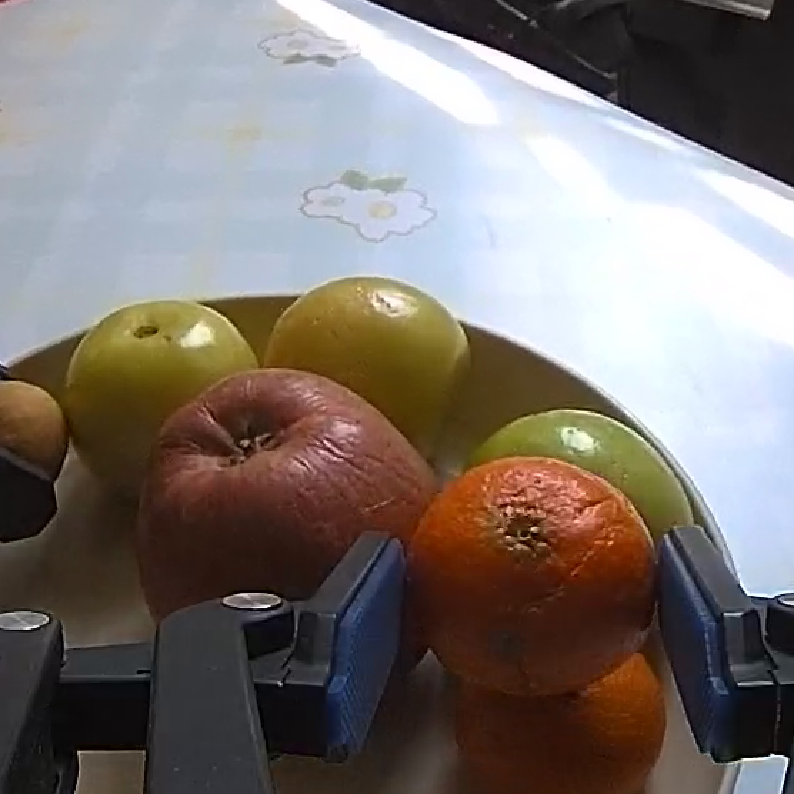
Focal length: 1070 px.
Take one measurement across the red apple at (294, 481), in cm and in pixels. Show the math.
Real size ≈ 5.3 cm
Edges: (140, 501), (428, 465)
Apparent size = √((428 − 140)² + (501 − 465)²) = 290 px
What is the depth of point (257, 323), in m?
0.268
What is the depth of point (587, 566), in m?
0.135
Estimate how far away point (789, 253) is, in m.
0.351
